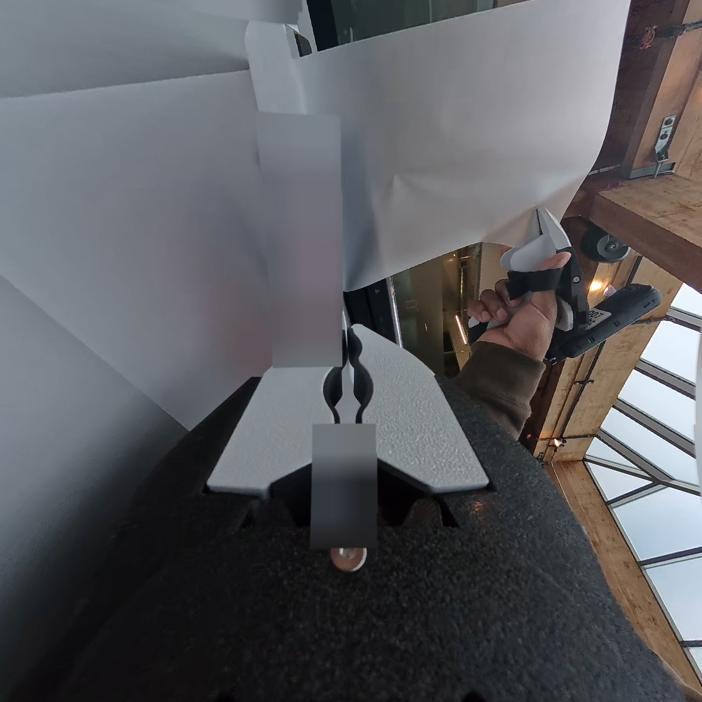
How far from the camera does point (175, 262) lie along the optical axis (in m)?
0.114

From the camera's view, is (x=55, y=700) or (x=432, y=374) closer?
(x=55, y=700)

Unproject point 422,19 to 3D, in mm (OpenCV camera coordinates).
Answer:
(692, -3210, 2852)

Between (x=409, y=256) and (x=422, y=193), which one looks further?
(x=409, y=256)

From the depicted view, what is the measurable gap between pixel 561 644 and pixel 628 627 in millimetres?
14

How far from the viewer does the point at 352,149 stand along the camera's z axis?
0.692 feet

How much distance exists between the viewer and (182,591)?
0.045 meters

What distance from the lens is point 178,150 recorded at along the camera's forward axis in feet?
0.408

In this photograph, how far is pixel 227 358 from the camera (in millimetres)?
138

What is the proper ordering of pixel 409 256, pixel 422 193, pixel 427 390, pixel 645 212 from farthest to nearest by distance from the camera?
pixel 645 212 → pixel 409 256 → pixel 422 193 → pixel 427 390

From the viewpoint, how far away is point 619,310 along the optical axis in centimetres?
34.8

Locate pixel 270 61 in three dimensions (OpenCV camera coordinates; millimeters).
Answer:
(-52, -185, 188)

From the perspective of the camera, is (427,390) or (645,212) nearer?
(427,390)

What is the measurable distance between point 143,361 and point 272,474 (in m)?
0.062

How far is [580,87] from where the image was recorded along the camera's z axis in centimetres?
21.5

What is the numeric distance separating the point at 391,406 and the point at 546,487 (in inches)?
1.54

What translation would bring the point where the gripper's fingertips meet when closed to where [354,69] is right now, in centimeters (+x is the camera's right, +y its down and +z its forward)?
(0.3, -16.7, 4.1)

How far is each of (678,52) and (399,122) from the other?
330.3cm

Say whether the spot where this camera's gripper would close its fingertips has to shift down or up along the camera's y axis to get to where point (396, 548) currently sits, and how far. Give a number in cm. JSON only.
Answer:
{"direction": "down", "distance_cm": 4.3}

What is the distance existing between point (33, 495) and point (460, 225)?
328mm

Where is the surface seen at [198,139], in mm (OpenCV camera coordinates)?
(-72, -100, 139)

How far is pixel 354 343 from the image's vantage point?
0.115m

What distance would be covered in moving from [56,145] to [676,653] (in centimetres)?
663.4

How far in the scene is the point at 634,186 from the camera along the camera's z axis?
7.689 feet

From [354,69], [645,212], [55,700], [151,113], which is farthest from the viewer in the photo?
[645,212]

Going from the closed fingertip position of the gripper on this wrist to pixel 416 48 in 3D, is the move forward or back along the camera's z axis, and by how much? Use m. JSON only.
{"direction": "forward", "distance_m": 0.039}

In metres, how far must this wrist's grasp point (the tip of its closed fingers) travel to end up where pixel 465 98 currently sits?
0.190
